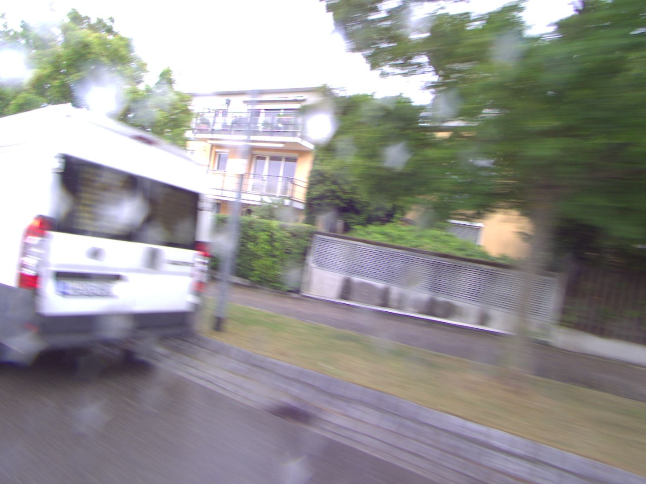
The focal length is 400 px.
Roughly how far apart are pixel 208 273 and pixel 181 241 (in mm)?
551

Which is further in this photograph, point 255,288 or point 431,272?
point 255,288

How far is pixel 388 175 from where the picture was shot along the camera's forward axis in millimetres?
5027

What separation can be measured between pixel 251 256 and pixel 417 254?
4.91 meters

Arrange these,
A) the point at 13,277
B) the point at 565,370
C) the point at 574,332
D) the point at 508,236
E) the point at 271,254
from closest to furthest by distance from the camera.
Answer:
the point at 13,277 < the point at 565,370 < the point at 574,332 < the point at 271,254 < the point at 508,236

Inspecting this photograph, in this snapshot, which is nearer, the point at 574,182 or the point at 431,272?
the point at 574,182

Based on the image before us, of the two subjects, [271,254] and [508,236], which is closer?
[271,254]

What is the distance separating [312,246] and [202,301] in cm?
682

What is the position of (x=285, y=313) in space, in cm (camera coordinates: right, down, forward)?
(-82, 153, 869)

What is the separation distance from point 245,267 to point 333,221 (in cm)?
315

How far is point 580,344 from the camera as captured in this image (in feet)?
26.5

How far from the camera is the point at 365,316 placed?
965 centimetres

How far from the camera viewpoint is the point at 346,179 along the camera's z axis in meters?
5.62

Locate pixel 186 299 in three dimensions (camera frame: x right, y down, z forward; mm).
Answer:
(-1613, 655, 4635)

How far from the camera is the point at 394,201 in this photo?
612 centimetres

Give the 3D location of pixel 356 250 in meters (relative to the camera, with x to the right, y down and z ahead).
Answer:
(0.88, 0.23, 10.68)

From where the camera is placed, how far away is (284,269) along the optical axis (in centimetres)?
1148

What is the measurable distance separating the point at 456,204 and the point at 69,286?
13.2ft

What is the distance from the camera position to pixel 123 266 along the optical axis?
3942 mm

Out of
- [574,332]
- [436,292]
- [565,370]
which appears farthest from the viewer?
[436,292]

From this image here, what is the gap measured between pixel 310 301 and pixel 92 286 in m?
7.72

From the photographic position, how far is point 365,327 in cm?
827

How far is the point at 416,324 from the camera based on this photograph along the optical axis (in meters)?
9.27
